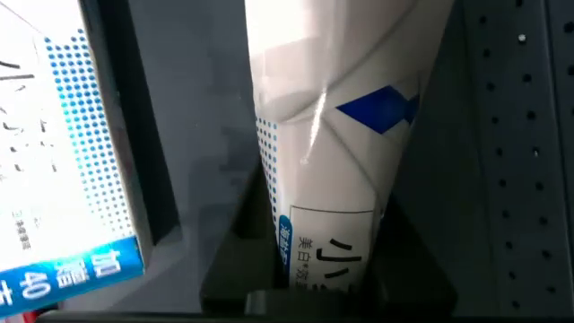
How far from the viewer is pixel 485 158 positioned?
22.9 cm

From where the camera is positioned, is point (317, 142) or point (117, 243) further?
point (117, 243)

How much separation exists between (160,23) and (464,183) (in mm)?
239

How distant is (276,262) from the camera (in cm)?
7.8

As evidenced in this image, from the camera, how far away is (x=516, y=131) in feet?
0.687

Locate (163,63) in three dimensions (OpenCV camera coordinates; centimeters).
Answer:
(-5.9, -5.1, 15.2)

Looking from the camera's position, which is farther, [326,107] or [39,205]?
[39,205]

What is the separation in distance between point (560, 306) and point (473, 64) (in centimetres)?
18.6

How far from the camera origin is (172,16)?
15.4cm

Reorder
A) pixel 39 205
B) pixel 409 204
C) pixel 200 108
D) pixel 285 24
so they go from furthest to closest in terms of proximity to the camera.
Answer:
1. pixel 409 204
2. pixel 200 108
3. pixel 39 205
4. pixel 285 24

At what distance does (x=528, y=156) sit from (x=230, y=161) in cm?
21.0

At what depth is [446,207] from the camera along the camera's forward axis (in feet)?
0.736

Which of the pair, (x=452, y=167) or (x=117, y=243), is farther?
(x=452, y=167)

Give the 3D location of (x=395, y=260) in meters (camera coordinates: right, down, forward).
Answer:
(0.030, 0.025, 0.075)

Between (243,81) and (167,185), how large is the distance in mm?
71

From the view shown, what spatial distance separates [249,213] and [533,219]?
0.232 m

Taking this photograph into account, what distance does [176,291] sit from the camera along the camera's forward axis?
15.1 centimetres

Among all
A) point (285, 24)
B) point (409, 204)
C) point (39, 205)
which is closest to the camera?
point (285, 24)

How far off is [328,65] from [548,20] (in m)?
0.220

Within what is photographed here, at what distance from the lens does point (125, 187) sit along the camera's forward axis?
108 mm

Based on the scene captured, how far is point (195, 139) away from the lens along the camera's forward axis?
0.518ft

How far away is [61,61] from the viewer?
0.101 m

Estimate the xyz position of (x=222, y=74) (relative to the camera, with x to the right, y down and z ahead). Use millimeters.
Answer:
(-31, -49, 164)
